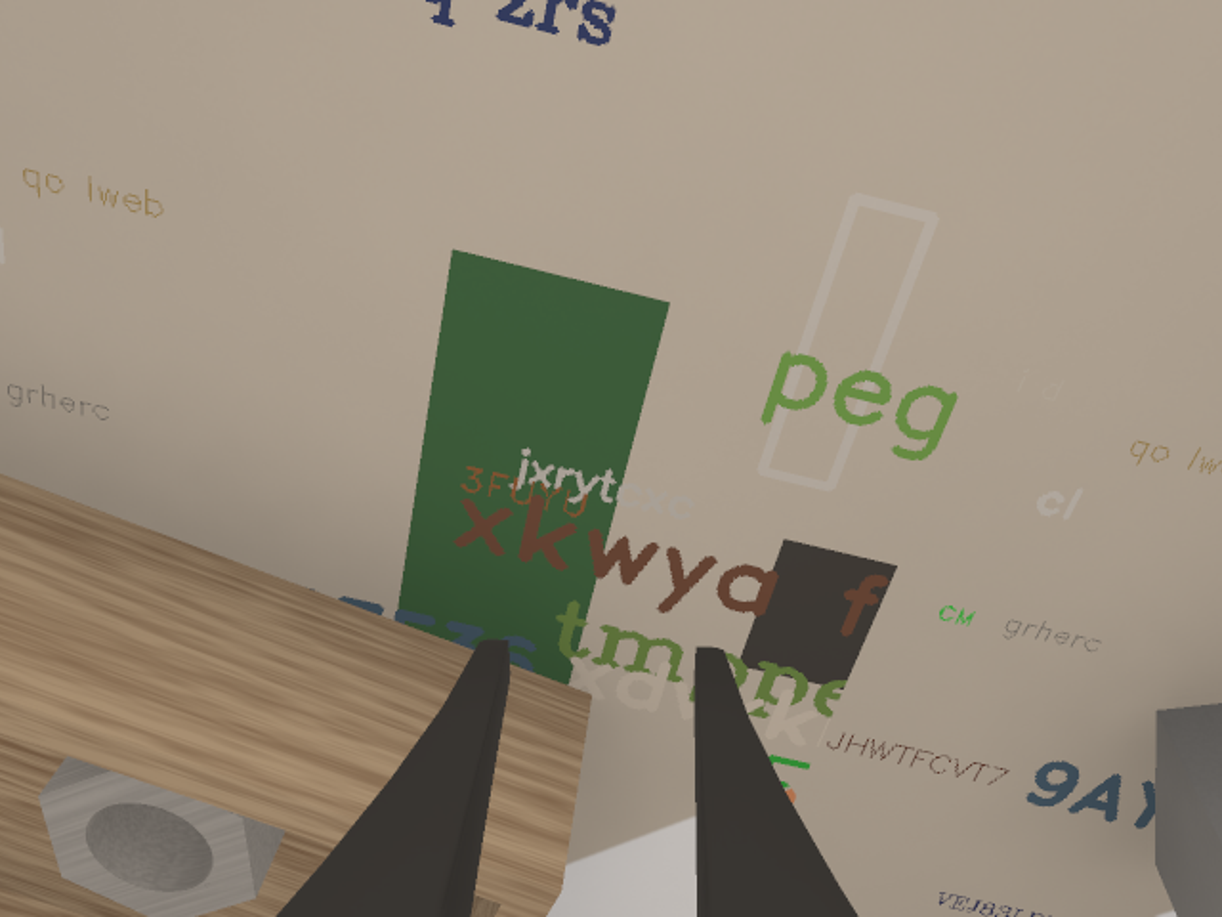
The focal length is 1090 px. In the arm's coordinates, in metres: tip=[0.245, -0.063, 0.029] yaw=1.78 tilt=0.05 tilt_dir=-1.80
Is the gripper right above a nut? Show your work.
Nut: pixel (153, 843)
Going straight down, the gripper lands at: (632, 456)
Gap right in the picture ≈ -0.095 m
Gap up in the picture ≈ -0.088 m
Picture right, in the arm's axes = (cos(yaw), sin(yaw)) = (cos(1.78), sin(1.78)) = (-0.208, 0.978)
Picture up, in the arm's axes = (-sin(yaw), cos(yaw)) = (-0.978, -0.208)
Move = gap right * picture right + gap up * picture up = -0.095 * (-0.208, 0.978) + (-0.088) * (-0.978, -0.208) = (0.106, -0.075) m
Target = tip + move = (0.245, -0.063) + (0.106, -0.075) = (0.351, -0.138) m
Length of the move = sqrt(0.106^2 + (-0.075)^2) = 0.130 m
Lined up (within 0.02 m)? 0.130 >= 0.02, so no
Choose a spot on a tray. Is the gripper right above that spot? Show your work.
Tray: pixel (115, 692)
Going straight down, the gripper lands at: (632, 456)
Gap right in the picture ≈ -0.077 m
Gap up in the picture ≈ -0.025 m
Picture right, in the arm's axes = (cos(yaw), sin(yaw)) = (cos(1.78), sin(1.78)) = (-0.208, 0.978)
Picture up, in the arm's axes = (-sin(yaw), cos(yaw)) = (-0.978, -0.208)
Move = gap right * picture right + gap up * picture up = -0.077 * (-0.208, 0.978) + (-0.025) * (-0.978, -0.208) = (0.040, -0.070) m
Target = tip + move = (0.245, -0.063) + (0.040, -0.070) = (0.285, -0.133) m
Length of the move = sqrt(0.040^2 + (-0.070)^2) = 0.081 m
Lined up (within 0.02 m)? 0.081 >= 0.02, so no
